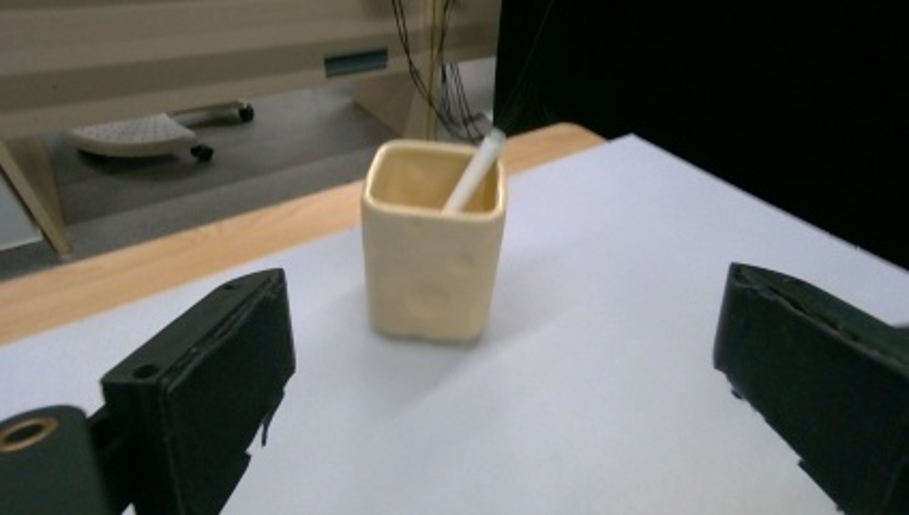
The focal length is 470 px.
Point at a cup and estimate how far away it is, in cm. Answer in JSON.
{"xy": [431, 243], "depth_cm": 25.8}
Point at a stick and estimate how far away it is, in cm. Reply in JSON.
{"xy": [477, 170], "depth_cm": 29.8}
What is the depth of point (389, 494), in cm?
24.4
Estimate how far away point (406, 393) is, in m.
0.291
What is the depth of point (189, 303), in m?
0.332
